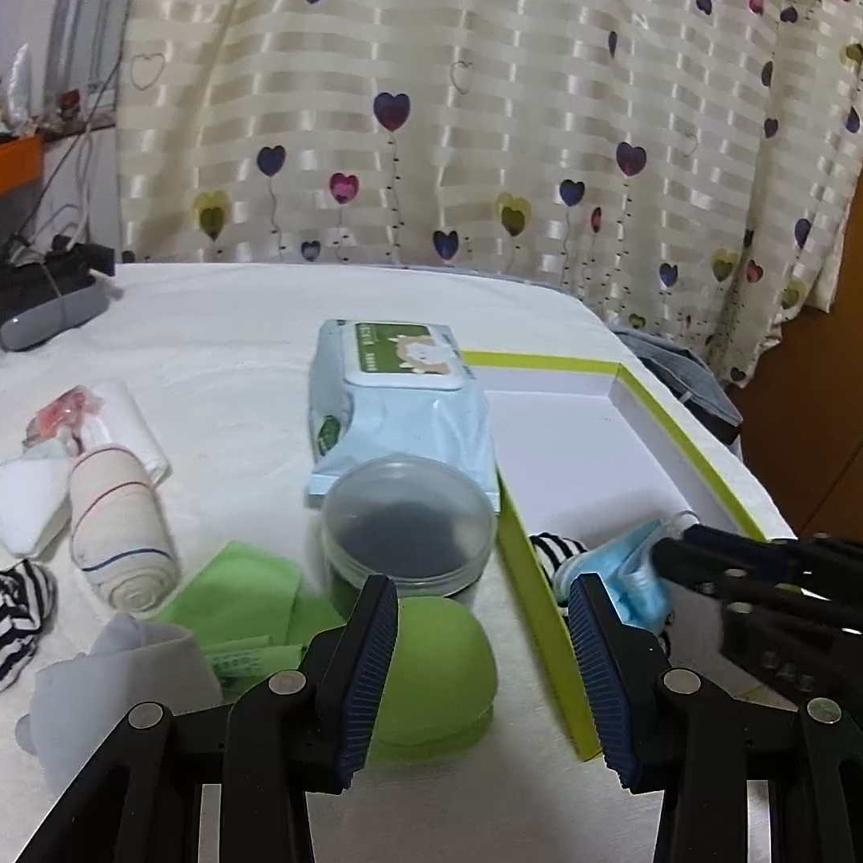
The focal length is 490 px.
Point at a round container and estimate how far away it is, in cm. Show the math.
Pixel: (411, 521)
Endpoints: (320, 540), (494, 515)
Size in pixels = sqrt((494 - 320)**2 + (540 - 515)**2) = 176 px
True size ~ 7.0 cm
Depth = focal length * true size / size in pixels = 490 * 7.0 / 176 = 19.5 cm
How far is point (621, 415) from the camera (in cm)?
39.6
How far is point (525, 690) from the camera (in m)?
0.201
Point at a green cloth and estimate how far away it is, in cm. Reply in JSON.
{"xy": [252, 622], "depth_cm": 19.0}
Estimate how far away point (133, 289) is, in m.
0.413
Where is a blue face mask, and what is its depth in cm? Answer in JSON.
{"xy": [625, 567], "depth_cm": 20.7}
